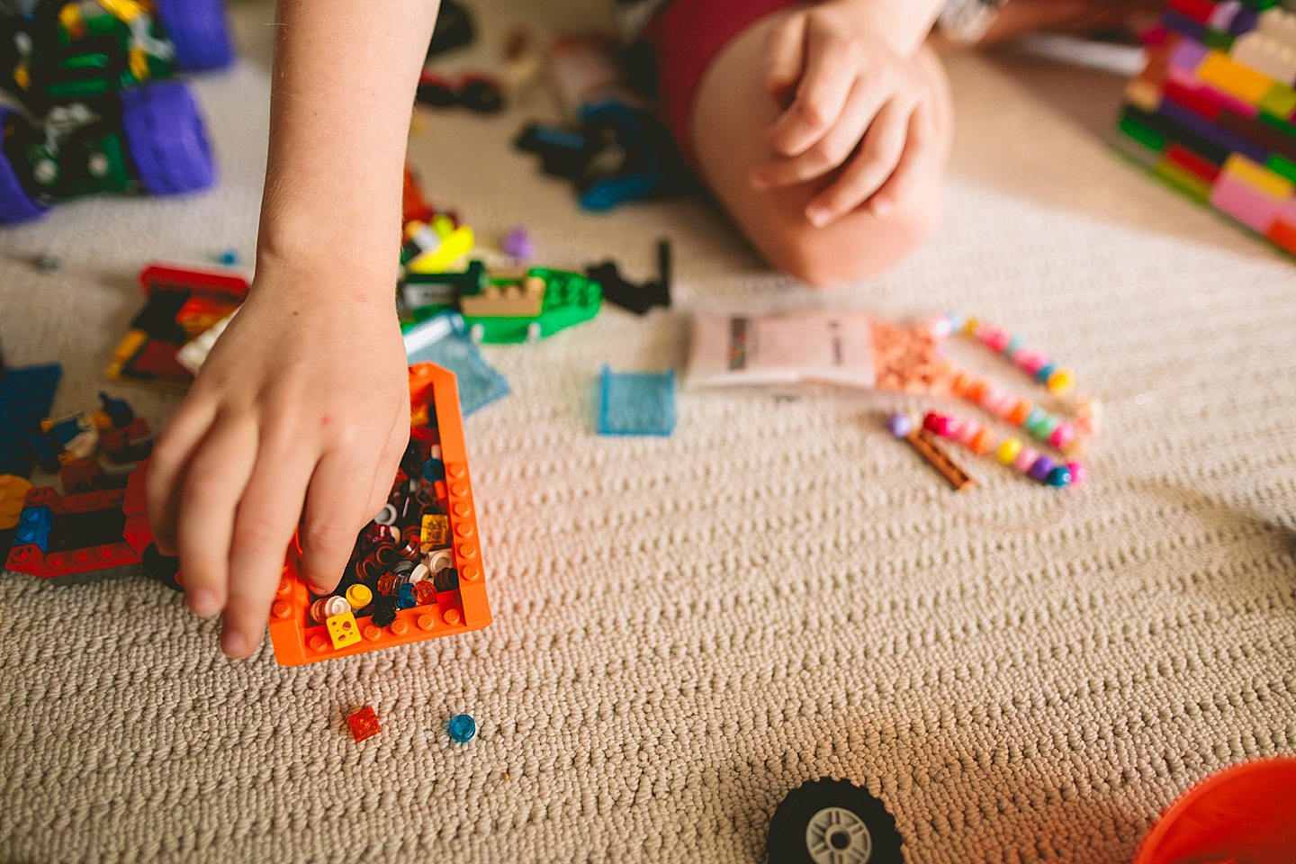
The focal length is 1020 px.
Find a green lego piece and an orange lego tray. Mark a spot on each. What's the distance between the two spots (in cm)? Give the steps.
Green lego piece: at (553, 315), depth ≈ 40.5 cm
Orange lego tray: at (464, 552), depth ≈ 30.4 cm
Offset across the image ≈ 8.4 cm
Depth offset = 40.5 - 30.4 = 10.1 cm
Distance = sqrt(offset across the image^2 + depth offset^2) = sqrt(8.4^2 + 10.1^2) = 13.1 cm
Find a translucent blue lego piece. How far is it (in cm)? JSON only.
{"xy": [456, 359], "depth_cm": 39.7}
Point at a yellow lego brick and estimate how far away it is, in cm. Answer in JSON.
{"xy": [506, 300], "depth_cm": 39.4}
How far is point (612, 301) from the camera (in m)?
0.424
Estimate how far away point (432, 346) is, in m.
0.400
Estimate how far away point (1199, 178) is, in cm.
47.2
